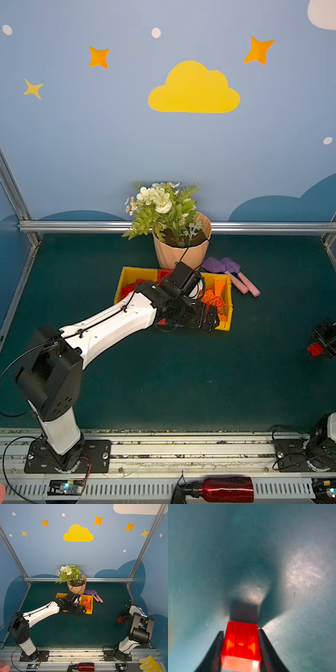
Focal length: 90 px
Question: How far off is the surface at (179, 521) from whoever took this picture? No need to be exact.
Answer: I'd say 6 centimeters.

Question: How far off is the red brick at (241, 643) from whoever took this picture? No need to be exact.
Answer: I'd say 8 centimeters.

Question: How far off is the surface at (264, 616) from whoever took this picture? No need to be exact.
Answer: I'd say 9 centimeters.

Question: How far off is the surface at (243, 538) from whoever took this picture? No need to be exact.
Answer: I'd say 6 centimeters.

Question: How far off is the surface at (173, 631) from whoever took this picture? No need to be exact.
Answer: I'd say 13 centimeters.

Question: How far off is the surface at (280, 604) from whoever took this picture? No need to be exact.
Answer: I'd say 9 centimeters.

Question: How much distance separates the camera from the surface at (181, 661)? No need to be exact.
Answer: It's roughly 17 centimeters from the lens.

